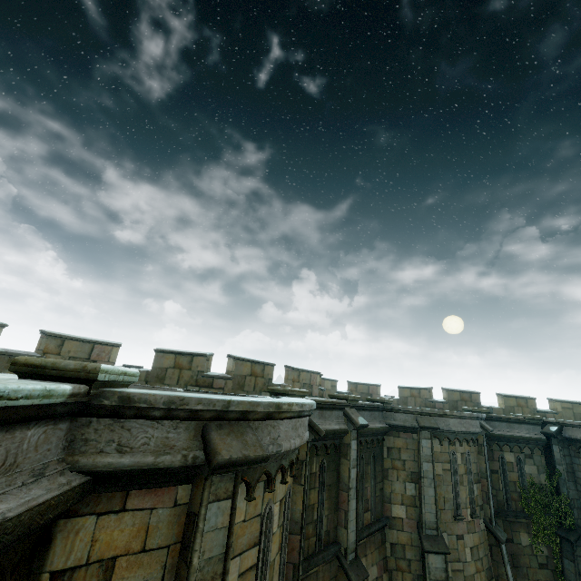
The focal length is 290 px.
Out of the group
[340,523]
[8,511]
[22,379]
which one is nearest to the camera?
[8,511]

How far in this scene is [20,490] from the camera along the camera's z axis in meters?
2.43

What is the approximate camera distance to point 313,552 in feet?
29.4

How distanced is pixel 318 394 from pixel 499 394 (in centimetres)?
1380

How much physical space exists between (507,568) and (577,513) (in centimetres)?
501

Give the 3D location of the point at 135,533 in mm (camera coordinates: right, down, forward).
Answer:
(-1817, 2851, 3410)

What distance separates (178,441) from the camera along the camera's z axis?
3.64 meters

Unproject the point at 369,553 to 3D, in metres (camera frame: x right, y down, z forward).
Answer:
(3.01, 9.97, 11.02)

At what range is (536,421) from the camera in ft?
52.2

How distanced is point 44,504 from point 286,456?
12.6 feet

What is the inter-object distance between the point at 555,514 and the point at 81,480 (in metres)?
21.3

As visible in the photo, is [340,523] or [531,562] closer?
[340,523]

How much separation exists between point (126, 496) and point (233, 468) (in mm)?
1254

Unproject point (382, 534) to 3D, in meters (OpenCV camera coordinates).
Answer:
(3.79, 10.03, 11.95)

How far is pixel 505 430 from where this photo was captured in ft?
51.7

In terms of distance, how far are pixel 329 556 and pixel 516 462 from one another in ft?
40.6

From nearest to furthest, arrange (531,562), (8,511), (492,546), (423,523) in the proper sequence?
(8,511), (423,523), (492,546), (531,562)

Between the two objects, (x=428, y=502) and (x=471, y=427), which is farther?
(x=471, y=427)

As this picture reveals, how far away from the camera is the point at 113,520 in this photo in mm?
3320

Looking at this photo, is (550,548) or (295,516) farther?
(550,548)

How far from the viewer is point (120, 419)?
11.0ft

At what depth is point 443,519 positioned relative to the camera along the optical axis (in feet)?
40.0

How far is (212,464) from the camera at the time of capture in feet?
11.4
